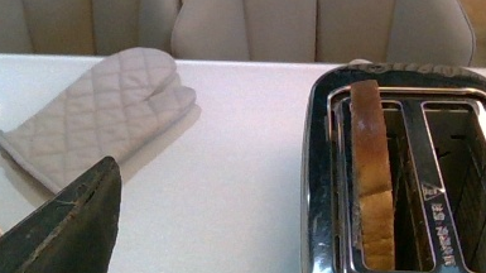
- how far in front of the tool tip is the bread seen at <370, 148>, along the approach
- The forward distance from the fingertips along the gripper's axis to the bread seen at <370, 148> is 0.148 meters.
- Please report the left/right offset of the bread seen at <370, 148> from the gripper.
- Lining my fingers up with the bread seen at <370, 148> takes a sideways move of 0.040 meters to the right.
